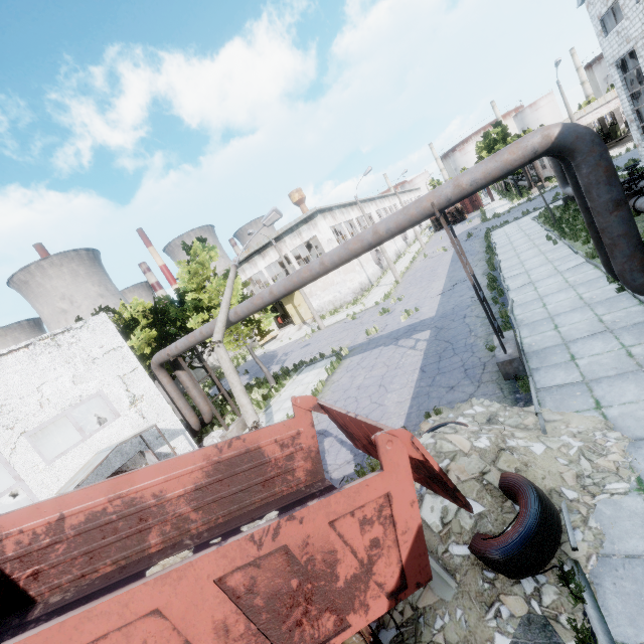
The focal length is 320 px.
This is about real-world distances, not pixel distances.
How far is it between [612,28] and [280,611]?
31.5 metres

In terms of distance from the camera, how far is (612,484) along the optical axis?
196 inches

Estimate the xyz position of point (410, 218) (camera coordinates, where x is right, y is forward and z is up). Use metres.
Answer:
(2.24, 8.20, 2.63)

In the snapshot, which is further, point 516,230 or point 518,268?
point 516,230

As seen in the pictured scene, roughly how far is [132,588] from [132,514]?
313 cm

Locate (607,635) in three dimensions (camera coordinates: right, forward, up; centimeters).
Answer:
(316, 356, -347)

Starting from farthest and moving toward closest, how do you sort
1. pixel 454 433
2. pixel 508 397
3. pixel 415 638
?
pixel 508 397 → pixel 454 433 → pixel 415 638

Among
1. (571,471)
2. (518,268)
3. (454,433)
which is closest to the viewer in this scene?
(571,471)

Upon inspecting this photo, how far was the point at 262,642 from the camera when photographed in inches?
117

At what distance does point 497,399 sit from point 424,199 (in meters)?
5.39

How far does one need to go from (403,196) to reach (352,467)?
68.8 meters

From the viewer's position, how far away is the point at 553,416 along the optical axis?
674 centimetres

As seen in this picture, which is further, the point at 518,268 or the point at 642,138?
the point at 642,138

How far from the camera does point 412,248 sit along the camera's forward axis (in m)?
53.6

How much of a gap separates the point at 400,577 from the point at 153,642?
2.52m

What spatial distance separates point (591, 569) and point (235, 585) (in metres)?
4.53

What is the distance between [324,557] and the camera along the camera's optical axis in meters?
3.28

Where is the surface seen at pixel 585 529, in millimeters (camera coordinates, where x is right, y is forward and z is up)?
(3770, 4613, -2977)

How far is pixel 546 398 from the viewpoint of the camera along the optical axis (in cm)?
736

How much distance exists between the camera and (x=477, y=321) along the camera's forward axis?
43.4ft

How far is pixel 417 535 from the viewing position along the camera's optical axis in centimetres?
376

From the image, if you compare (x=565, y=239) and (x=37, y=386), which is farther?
(x=565, y=239)

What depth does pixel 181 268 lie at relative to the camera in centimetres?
1733
